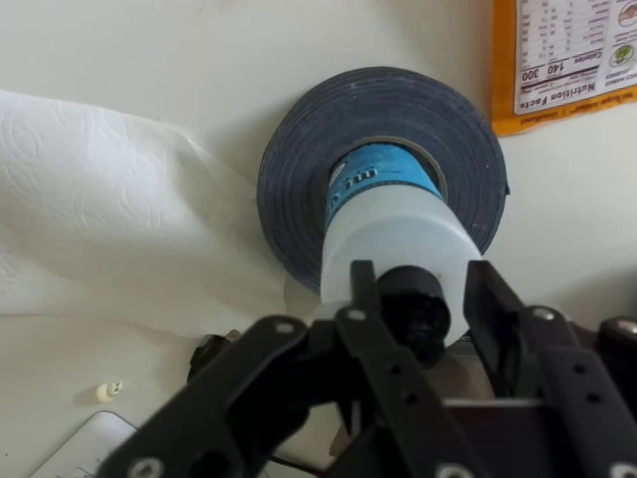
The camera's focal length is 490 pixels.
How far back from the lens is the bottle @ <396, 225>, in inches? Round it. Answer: Approx. 7 inches.
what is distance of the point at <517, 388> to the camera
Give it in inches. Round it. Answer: Approx. 5 inches.
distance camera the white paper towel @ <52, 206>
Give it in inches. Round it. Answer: Approx. 13 inches.
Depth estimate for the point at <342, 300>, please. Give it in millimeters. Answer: Approx. 177 millimeters.
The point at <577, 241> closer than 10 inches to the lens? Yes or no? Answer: No.
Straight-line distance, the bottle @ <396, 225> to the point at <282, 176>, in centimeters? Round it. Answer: Approx. 14 centimeters.
